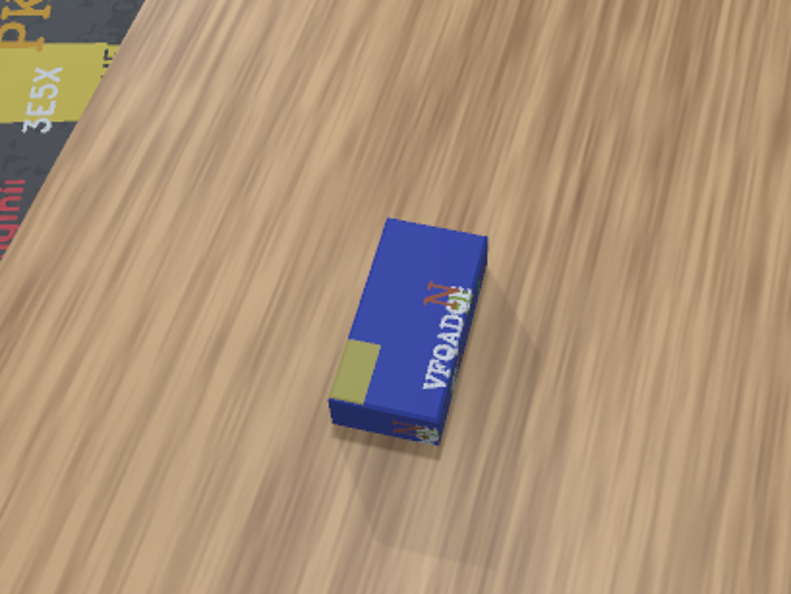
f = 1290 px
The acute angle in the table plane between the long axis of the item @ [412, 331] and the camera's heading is 18 degrees.
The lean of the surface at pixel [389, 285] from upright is 90 degrees.
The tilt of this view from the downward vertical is 32 degrees.
